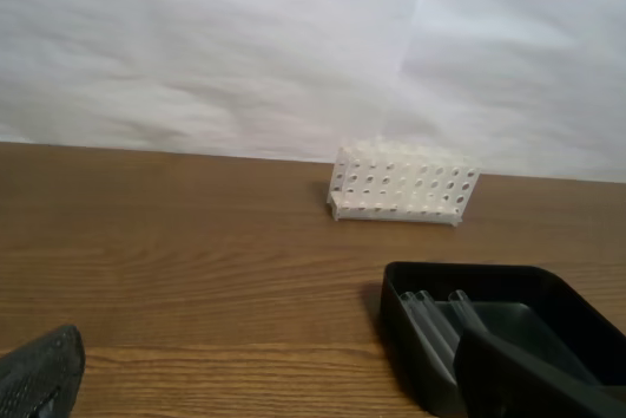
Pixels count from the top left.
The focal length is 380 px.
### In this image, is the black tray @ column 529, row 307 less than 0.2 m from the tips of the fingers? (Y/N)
N

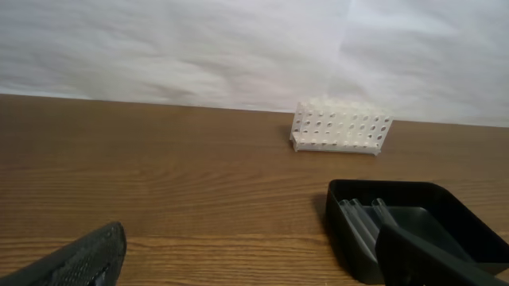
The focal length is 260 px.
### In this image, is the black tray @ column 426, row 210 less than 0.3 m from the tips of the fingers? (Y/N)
N

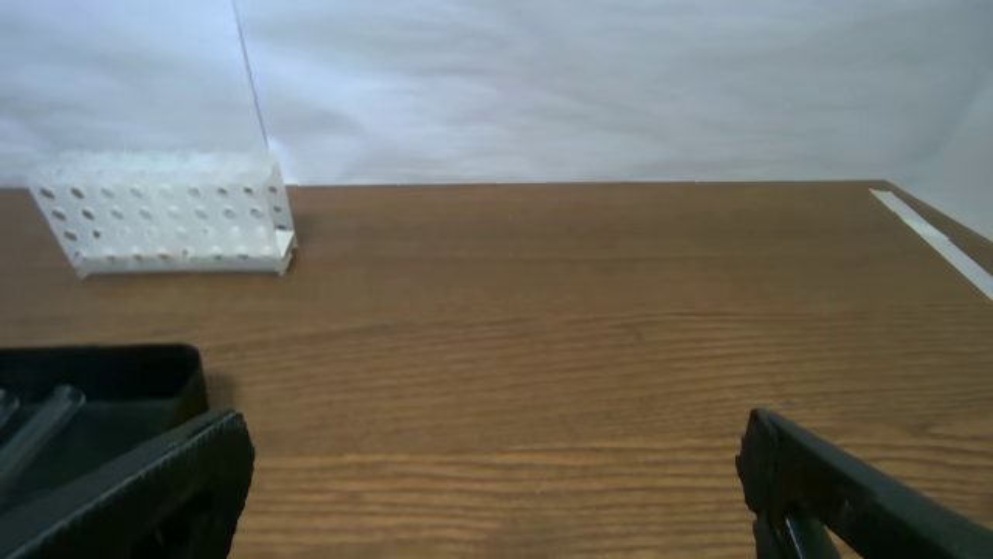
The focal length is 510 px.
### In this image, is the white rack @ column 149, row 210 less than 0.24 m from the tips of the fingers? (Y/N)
N

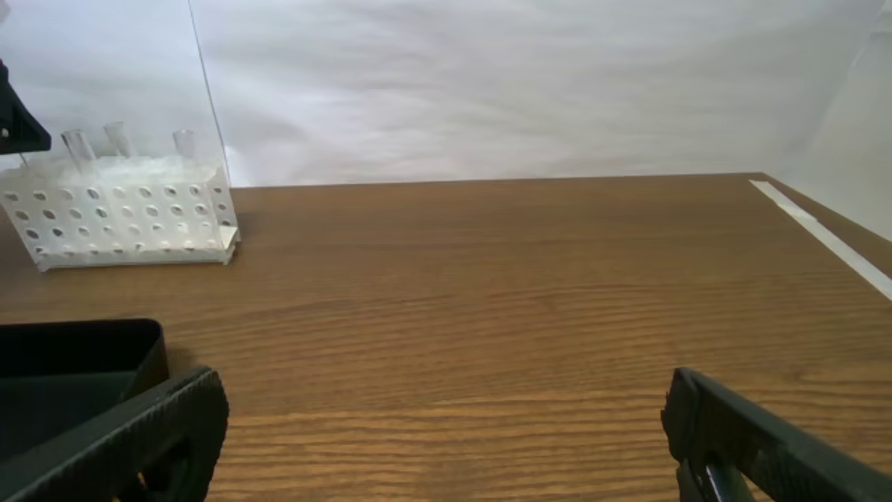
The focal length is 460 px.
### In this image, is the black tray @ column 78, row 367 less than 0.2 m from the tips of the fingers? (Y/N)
N

